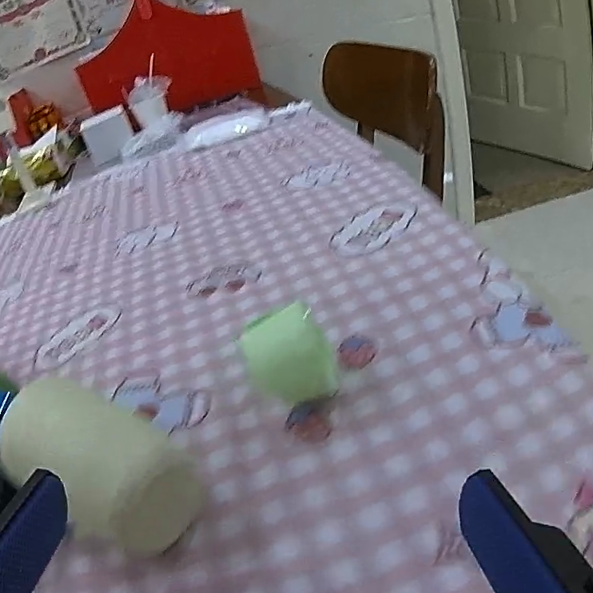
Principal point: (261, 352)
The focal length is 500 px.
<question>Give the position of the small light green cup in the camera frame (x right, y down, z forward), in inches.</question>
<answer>(0.7, 0.6, 10.9)</answer>
